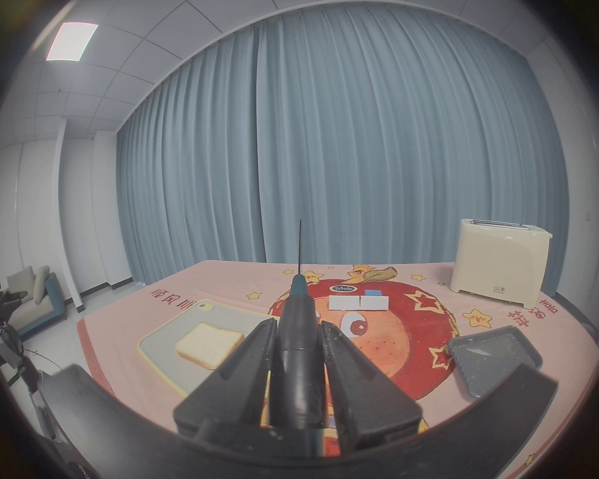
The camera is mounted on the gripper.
Question: How far off is point [317, 265] from point [312, 365] (centimeters)? Roughly is fine. Write numbers in words.
Answer: Forty-nine centimetres.

Question: Give the depth of point [317, 265] relative to the camera. Report lengths in centimeters. Roughly is fine. Write numbers in words.
Answer: Fifty-five centimetres.

Question: what is distance of point [178, 268] to the camera
Report lengths in centimeters. Roughly is fine. Write numbers in words.
Answer: One hundred fifty-two centimetres.

Question: Estimate the true distance between point [178, 268] and point [275, 98]. Report lengths in centimeters. Roughly is fine. Write numbers in words.
Answer: One hundred eighty-six centimetres.

Question: Point [429, 354] nearer to the lens than point [275, 98]?
Answer: Yes.

Question: Is point [416, 135] less than 35 centimetres out from the lens?
Answer: No.

